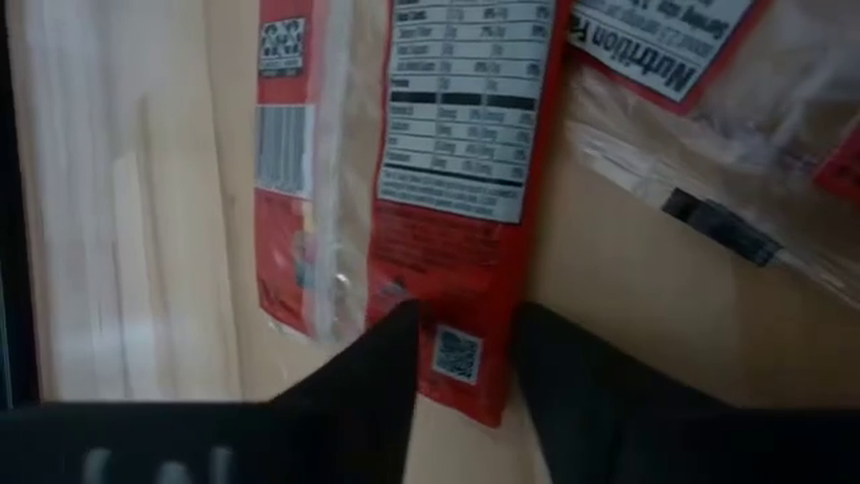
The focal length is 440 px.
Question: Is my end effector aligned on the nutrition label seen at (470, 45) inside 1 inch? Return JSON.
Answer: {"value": false}

